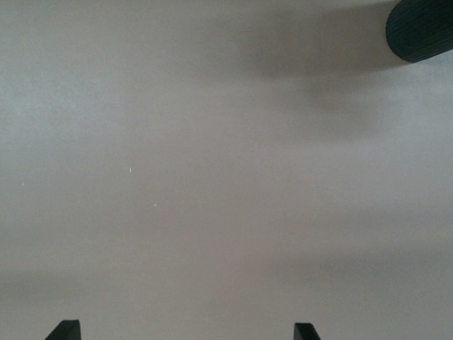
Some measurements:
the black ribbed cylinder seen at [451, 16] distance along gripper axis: 0.26 meters
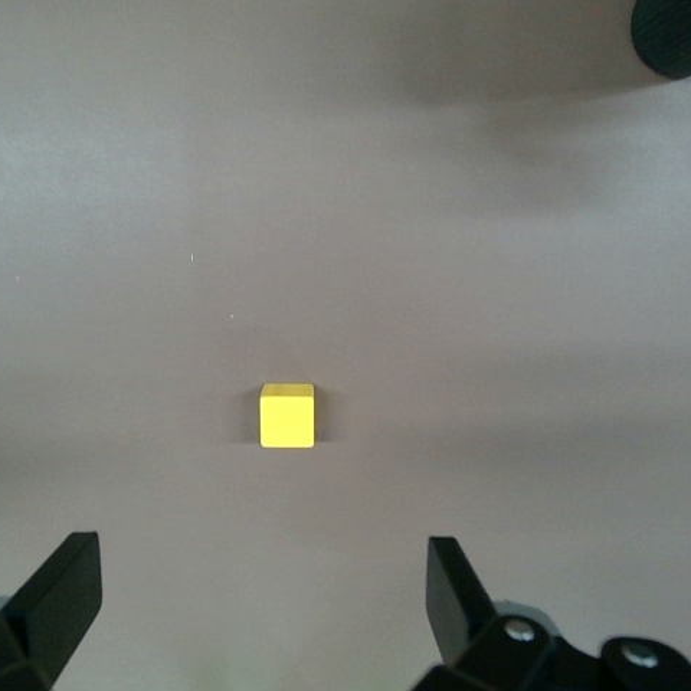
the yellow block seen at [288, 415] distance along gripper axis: 0.35 meters
